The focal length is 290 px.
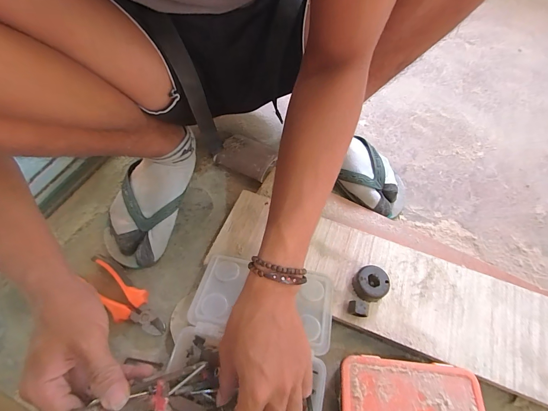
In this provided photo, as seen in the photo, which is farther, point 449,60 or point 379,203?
point 449,60

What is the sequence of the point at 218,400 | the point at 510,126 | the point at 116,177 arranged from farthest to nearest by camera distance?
the point at 510,126
the point at 116,177
the point at 218,400

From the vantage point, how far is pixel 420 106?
2.060ft

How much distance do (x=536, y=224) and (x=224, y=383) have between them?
1.713 ft

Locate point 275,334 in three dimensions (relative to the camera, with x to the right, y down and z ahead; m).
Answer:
(0.001, 0.115, 0.258)

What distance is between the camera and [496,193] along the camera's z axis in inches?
19.61

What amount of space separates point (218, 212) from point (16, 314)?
0.30 m

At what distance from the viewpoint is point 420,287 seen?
37.5 cm

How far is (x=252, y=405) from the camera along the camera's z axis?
24.0cm

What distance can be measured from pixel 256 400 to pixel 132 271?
10.40 inches

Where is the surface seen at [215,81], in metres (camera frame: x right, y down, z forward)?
(-0.080, -0.170, 0.397)

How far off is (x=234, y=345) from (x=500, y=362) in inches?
12.15

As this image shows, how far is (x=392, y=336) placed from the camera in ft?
1.14

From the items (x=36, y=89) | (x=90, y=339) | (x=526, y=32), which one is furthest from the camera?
(x=526, y=32)

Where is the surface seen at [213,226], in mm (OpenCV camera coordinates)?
(-96, 33, 460)

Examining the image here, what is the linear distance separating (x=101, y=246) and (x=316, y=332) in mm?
343

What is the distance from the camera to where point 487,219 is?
18.33 inches

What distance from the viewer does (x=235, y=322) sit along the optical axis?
26.4cm

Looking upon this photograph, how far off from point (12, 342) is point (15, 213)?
215 millimetres

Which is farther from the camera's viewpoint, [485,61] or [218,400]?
[485,61]

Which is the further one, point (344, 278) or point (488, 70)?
point (488, 70)

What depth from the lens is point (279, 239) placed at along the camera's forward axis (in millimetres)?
260

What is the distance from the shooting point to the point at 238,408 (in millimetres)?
248
